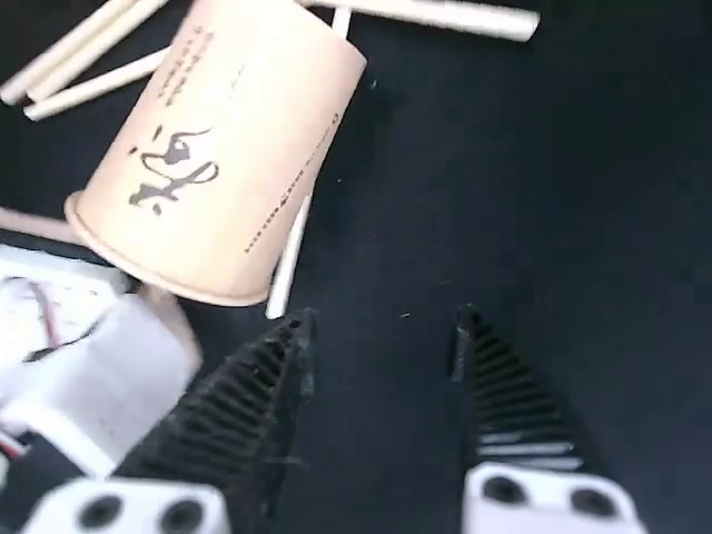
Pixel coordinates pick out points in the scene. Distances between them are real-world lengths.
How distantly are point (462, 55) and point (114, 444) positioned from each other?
0.611ft

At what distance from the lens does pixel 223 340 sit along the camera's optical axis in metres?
0.234

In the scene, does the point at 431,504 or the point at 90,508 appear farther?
the point at 431,504

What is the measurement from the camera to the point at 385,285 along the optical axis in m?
0.235

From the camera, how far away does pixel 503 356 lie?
11.0 centimetres

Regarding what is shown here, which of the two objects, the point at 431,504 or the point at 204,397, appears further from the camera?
the point at 431,504

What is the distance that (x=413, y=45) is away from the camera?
0.196 m

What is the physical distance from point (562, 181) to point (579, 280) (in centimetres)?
5.4

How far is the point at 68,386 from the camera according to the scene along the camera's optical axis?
152 mm

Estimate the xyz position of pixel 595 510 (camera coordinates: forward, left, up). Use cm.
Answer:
(7.4, -3.6, -3.6)

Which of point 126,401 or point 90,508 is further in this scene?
point 126,401

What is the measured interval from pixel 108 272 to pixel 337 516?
0.604 ft

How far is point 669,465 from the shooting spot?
0.311m

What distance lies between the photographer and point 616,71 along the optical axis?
0.212m

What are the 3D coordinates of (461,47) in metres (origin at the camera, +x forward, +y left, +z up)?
(0.199, -0.044, 0.083)

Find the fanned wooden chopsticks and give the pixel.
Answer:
(287, 254)

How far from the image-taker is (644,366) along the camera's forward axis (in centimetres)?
28.0

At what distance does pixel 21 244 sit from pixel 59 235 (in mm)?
17
